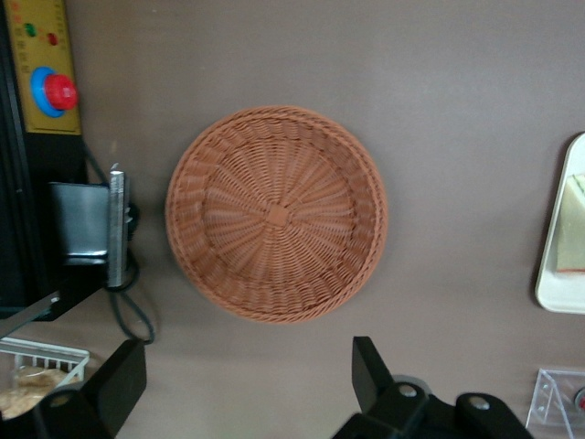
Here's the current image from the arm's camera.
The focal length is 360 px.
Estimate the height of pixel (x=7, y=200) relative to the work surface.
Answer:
~131 millimetres
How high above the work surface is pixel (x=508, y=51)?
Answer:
~0 millimetres
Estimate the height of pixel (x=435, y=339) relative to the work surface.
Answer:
~0 millimetres
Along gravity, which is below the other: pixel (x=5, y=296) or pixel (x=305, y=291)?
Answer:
Pixel (x=305, y=291)
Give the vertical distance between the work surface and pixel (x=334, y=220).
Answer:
~15 millimetres
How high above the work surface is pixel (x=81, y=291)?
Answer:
~62 millimetres
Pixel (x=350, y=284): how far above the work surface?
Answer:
~55 millimetres
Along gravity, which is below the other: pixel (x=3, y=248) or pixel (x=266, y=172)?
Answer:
Pixel (x=266, y=172)
